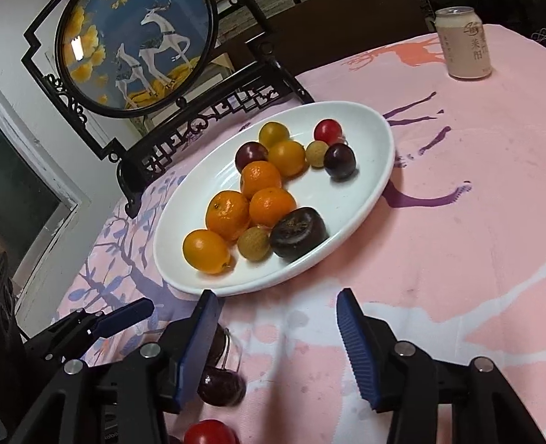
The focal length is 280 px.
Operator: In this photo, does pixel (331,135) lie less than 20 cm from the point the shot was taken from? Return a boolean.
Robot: False
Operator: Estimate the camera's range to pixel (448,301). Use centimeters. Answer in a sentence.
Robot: The distance from the camera to pixel (448,301) comes out to 13.1 cm.
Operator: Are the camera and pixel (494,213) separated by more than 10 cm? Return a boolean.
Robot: True
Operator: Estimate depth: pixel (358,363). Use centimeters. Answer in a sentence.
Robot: Judging by eye, pixel (358,363) is 8.4 cm from the camera.
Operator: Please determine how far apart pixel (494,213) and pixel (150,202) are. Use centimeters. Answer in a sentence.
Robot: The distance separating pixel (494,213) and pixel (150,202) is roughly 50.1 cm.
